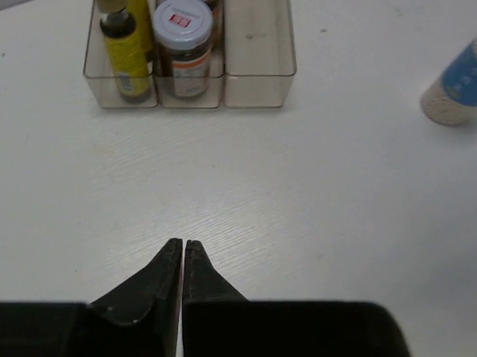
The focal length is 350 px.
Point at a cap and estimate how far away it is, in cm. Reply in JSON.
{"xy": [182, 19], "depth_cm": 35.6}
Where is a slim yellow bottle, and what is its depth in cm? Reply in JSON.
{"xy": [123, 42], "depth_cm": 35.1}
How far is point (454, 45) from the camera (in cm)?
45.7
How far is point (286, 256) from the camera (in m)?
0.37
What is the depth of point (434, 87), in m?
0.40
